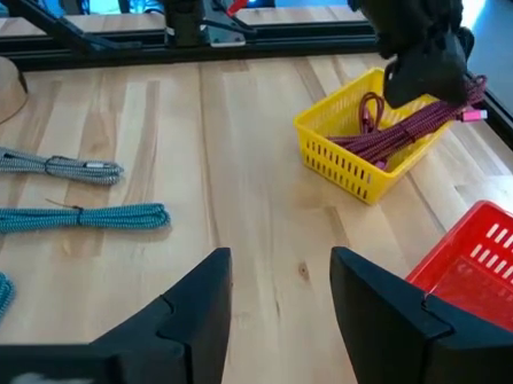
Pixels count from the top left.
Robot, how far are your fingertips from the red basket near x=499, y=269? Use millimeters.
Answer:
275 millimeters
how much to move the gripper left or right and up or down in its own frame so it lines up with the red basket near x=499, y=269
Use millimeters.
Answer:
191 millimeters right; 101 millimeters down
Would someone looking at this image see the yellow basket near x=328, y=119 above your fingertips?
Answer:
yes
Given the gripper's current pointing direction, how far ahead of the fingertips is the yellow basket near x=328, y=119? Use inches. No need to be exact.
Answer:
12 inches
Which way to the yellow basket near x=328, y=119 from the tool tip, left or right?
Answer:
right
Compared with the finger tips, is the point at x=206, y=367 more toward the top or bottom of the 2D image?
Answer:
bottom
